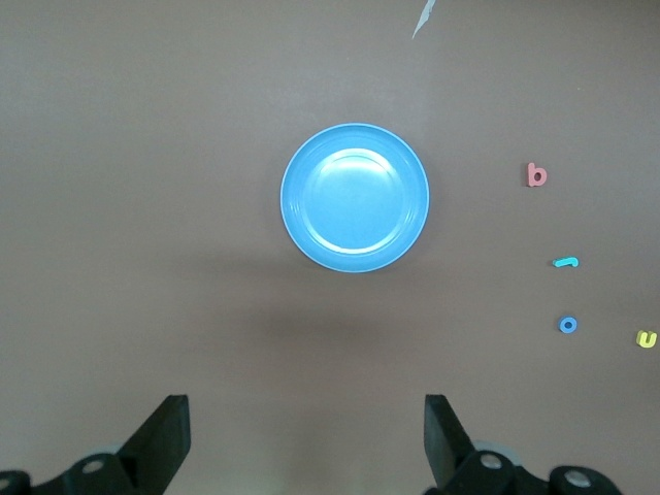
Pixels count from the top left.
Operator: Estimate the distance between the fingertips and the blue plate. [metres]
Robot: 0.408 m
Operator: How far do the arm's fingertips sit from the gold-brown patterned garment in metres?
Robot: I'd need a view that shows the gold-brown patterned garment, and this one doesn't.
